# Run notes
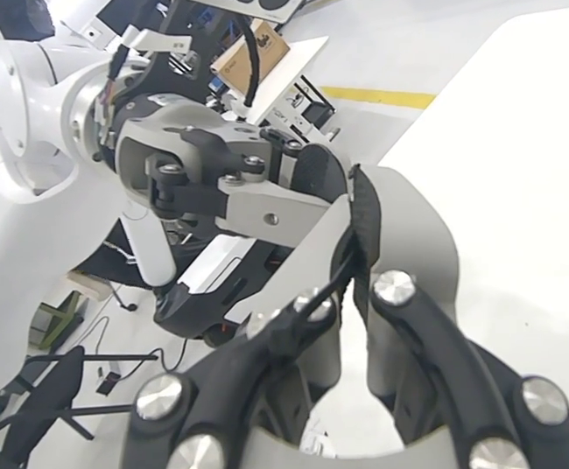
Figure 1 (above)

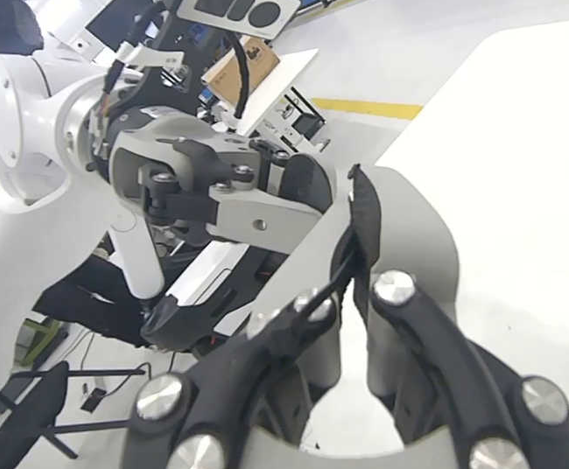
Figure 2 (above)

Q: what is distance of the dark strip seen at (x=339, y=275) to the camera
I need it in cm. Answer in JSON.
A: {"answer_cm": 10}
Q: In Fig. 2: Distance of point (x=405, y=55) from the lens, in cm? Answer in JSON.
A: {"answer_cm": 223}
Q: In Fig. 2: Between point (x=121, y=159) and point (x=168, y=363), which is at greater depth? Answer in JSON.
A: {"answer": "point (x=168, y=363)"}
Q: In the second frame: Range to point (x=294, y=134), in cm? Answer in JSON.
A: {"answer_cm": 155}
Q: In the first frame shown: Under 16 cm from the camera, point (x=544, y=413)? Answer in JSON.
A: {"answer": true}
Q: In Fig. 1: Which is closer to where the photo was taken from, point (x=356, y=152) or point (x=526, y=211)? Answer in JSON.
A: {"answer": "point (x=526, y=211)"}
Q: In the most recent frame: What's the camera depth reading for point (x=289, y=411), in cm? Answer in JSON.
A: {"answer_cm": 9}
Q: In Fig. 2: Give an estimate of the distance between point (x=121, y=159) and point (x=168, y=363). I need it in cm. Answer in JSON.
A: {"answer_cm": 234}
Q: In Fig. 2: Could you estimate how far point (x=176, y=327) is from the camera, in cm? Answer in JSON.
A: {"answer_cm": 180}
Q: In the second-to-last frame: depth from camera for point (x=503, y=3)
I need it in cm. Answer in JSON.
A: {"answer_cm": 171}
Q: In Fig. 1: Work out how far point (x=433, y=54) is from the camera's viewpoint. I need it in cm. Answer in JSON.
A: {"answer_cm": 196}
